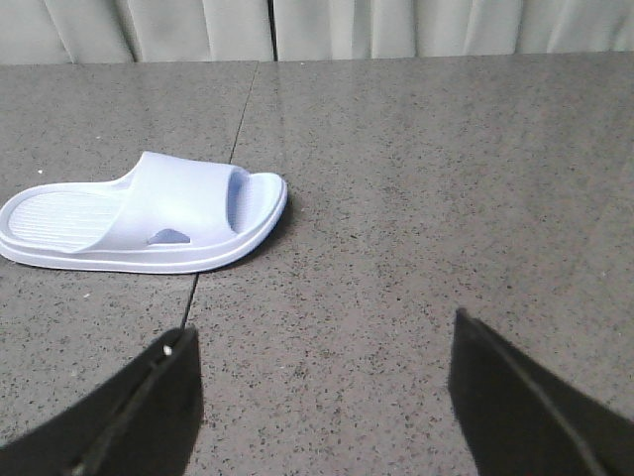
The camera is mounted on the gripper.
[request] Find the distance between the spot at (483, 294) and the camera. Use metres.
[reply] about 0.360 meters
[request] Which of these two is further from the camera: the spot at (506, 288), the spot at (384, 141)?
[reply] the spot at (384, 141)
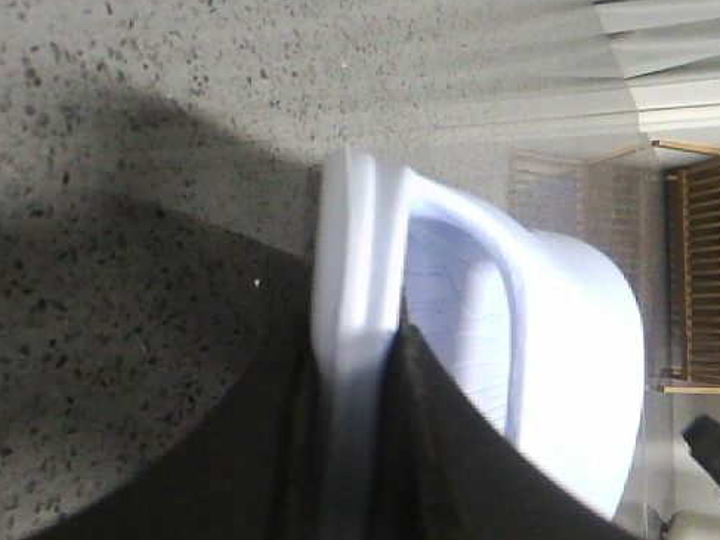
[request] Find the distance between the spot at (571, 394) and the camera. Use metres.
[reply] about 0.181 meters
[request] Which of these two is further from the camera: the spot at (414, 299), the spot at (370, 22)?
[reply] the spot at (370, 22)
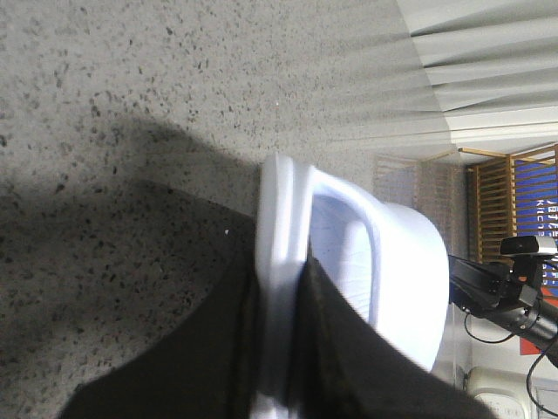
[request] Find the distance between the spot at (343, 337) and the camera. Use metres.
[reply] about 0.077 meters
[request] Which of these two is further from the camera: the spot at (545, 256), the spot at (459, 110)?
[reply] the spot at (459, 110)
